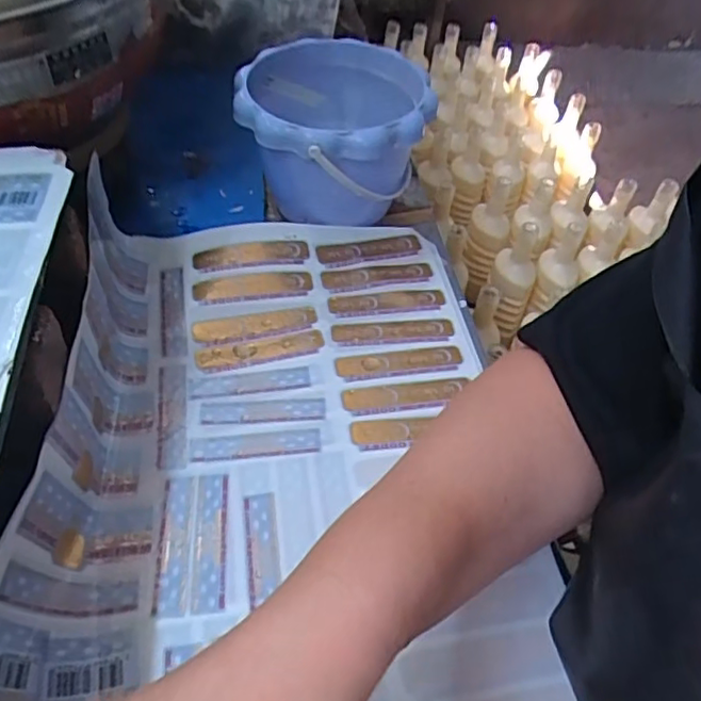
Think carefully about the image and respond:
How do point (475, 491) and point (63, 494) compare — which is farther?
point (63, 494)

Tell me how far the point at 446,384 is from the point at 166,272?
0.754 feet

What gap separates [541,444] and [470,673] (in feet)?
0.44

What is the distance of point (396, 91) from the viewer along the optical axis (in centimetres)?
51.4

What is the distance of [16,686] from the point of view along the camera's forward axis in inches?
11.51

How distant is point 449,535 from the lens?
0.747 ft

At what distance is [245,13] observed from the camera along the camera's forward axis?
2.071 feet

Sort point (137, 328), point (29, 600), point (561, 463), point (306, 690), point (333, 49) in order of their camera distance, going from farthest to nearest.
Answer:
1. point (333, 49)
2. point (137, 328)
3. point (29, 600)
4. point (561, 463)
5. point (306, 690)

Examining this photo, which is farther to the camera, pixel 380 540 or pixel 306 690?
pixel 380 540

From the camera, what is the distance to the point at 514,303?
3.552 ft

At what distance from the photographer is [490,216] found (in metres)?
1.14

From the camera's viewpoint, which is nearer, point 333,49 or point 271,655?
point 271,655

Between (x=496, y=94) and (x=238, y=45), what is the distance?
3.175 ft

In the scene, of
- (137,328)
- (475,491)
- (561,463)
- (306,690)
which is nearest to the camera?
(306,690)

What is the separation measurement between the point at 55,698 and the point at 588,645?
248 millimetres

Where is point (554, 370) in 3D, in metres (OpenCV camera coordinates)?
(0.099, 0.010, 0.307)

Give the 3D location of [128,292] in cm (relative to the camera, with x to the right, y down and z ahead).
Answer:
(-16.4, -4.3, 46.7)

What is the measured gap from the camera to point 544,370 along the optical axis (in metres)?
0.31

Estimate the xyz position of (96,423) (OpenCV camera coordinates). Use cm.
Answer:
(-15.6, 4.5, 38.9)

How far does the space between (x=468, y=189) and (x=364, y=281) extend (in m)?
0.88

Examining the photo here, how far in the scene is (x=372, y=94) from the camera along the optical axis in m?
0.52

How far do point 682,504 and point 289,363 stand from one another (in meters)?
0.28

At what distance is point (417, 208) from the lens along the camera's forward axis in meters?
0.56
